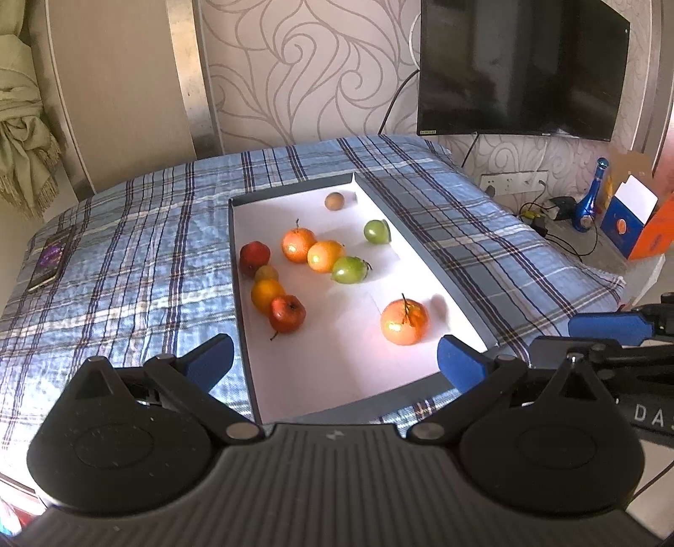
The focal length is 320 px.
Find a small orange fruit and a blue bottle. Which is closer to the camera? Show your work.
Small orange fruit: pixel (324, 253), depth ≈ 30.4 cm
Blue bottle: pixel (584, 219), depth ≈ 93.0 cm
Compare the depths: 30.4 < 93.0
Closer to the camera: small orange fruit
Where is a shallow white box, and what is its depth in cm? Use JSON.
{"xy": [335, 369], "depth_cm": 23.9}
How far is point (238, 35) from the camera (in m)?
0.51
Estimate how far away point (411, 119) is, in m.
0.73
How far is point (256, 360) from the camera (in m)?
0.25
